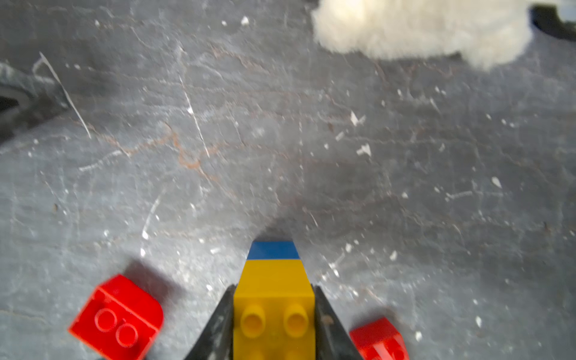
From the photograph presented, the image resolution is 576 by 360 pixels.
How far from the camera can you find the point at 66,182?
14.5 cm

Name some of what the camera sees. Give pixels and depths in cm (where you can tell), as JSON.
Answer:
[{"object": "blue brick", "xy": [273, 250]}, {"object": "yellow brick", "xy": [273, 299], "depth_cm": 7.4}]

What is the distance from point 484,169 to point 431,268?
85mm

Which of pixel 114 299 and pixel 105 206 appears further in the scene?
pixel 105 206

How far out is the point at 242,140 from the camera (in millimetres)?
152

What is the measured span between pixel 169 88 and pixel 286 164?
0.332 feet

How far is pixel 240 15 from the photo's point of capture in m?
0.153

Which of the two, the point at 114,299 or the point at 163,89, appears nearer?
the point at 114,299

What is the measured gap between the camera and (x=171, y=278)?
148 millimetres

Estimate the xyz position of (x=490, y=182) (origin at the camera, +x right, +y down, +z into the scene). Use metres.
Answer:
(0.171, 0.002, 0.162)

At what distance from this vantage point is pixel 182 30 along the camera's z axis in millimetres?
151

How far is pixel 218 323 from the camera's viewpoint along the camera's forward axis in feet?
0.231

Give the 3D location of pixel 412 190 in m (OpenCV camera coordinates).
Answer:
(0.106, 0.007, 0.158)

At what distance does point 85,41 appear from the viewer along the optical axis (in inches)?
5.80

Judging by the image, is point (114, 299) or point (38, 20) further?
point (38, 20)

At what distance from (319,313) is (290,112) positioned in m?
0.124

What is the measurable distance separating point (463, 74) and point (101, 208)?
0.966 ft

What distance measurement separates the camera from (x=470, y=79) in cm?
16.1
